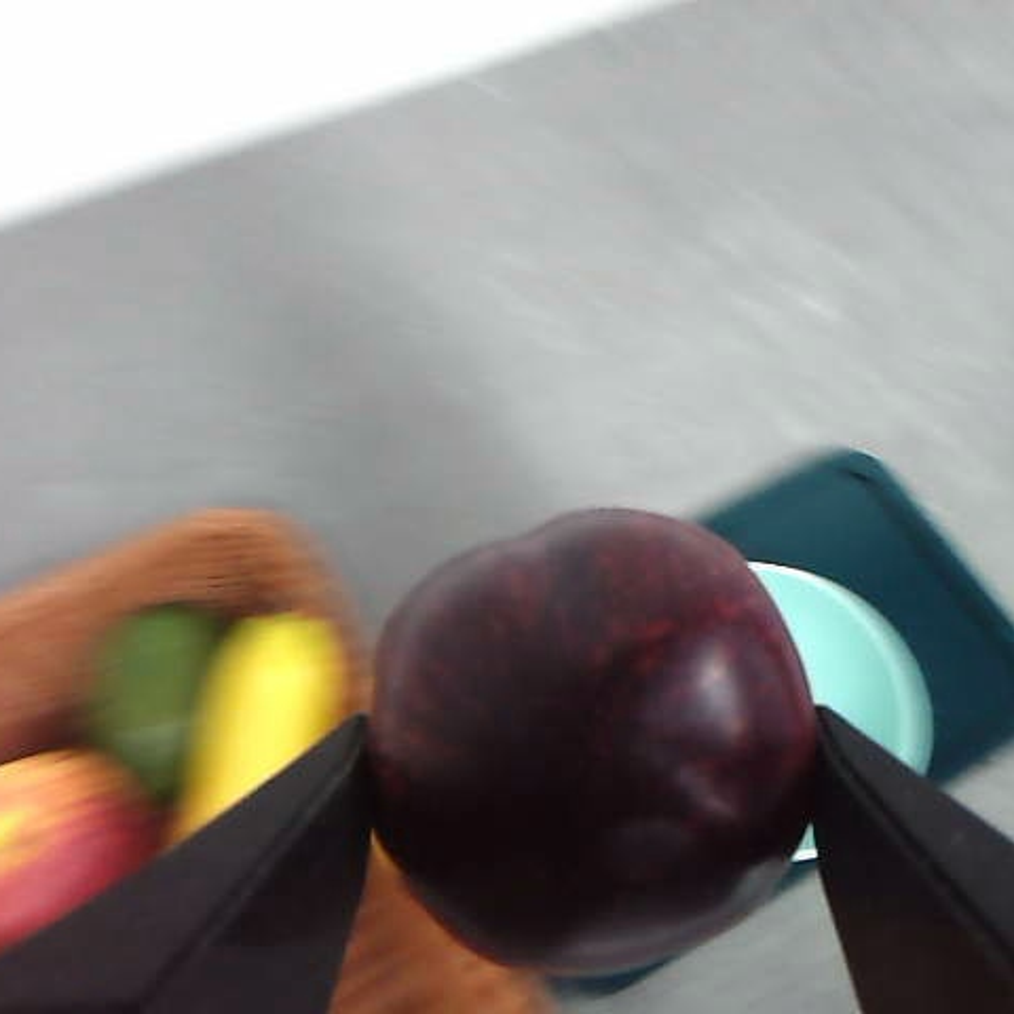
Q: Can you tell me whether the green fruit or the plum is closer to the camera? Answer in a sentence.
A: Checking the green fruit against the plum, the one with less depth is the plum.
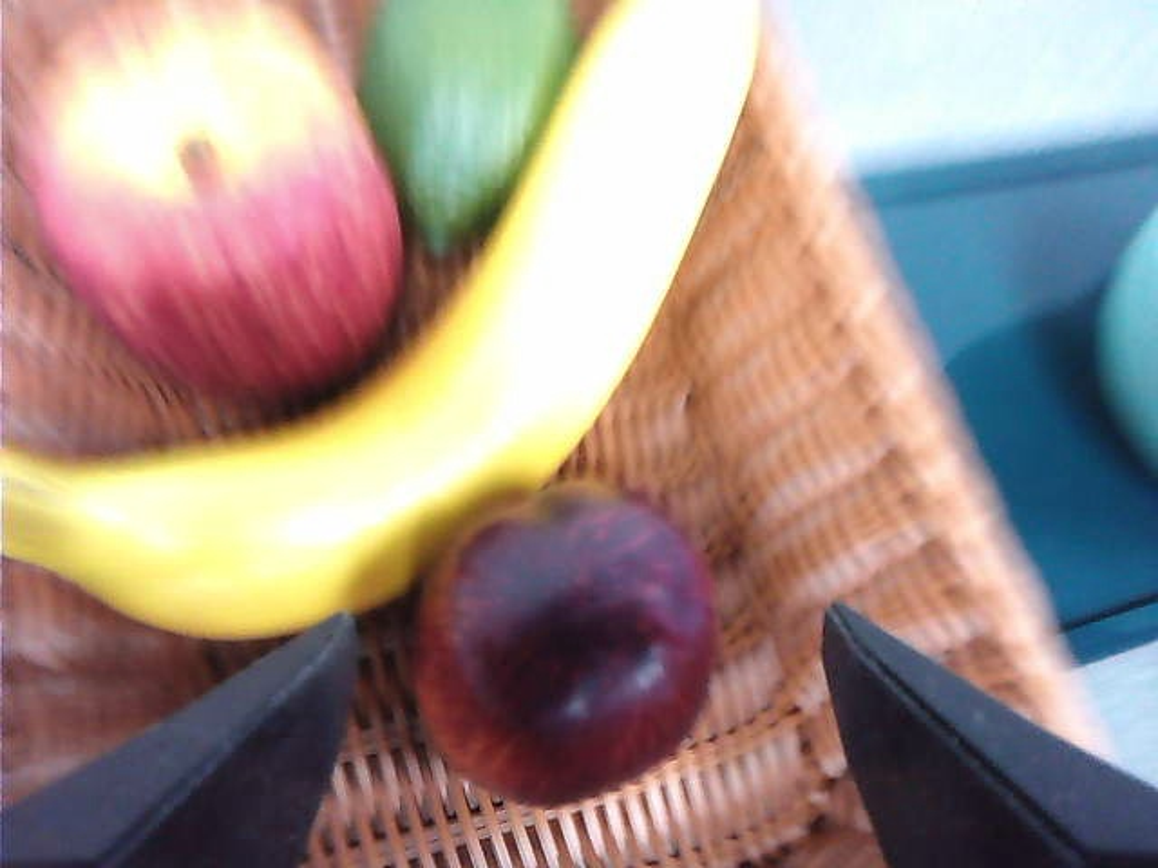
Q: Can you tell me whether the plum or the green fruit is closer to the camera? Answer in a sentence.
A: Checking the plum against the green fruit, the one with less depth is the plum.
